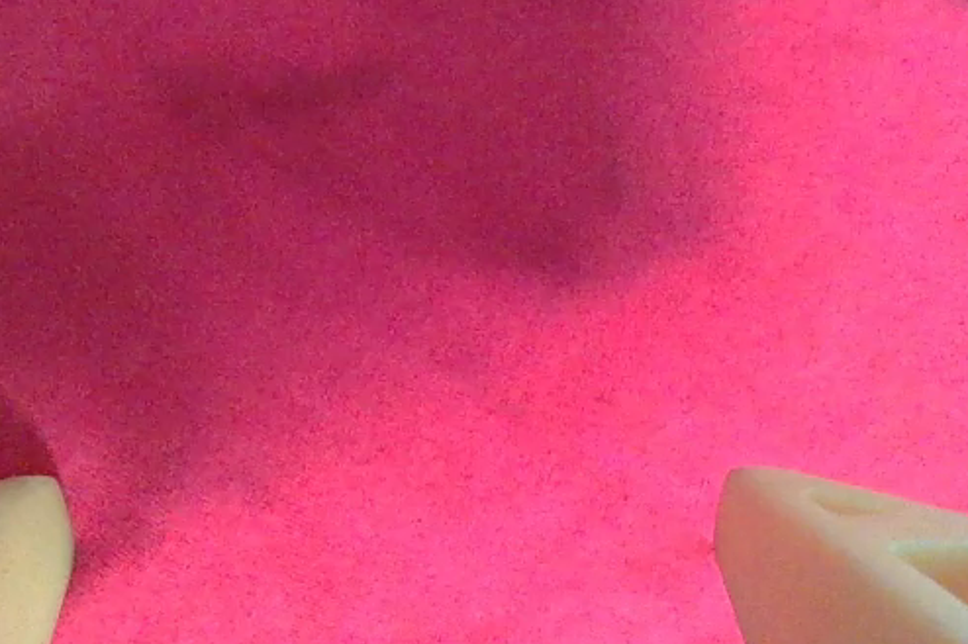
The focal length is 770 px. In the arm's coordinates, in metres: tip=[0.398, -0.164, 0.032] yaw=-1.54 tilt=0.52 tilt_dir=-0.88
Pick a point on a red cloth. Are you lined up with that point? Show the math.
Red cloth: at (385, 169)
Spot straight below the gripper: (341, 452)
Gap right in the picture ≈ 0.007 m
Gap up in the picture ≈ 0.041 m
Picture right, in the arm's axes = (cos(yaw), sin(yaw)) = (cos(-1.54), sin(-1.54)) = (0.031, -1.000)
Picture up, in the arm's axes = (-sin(yaw), cos(yaw)) = (1.000, 0.031)
Move = gap right * picture right + gap up * picture up = 0.007 * (0.031, -1.000) + 0.041 * (1.000, 0.031) = (0.041, -0.006) m
Target = tip + move = (0.398, -0.164) + (0.041, -0.006) = (0.439, -0.170) m
Length of the move = sqrt(0.041^2 + (-0.006)^2) = 0.041 m
Lined up (within 0.02 m)? 0.041 >= 0.02, so no
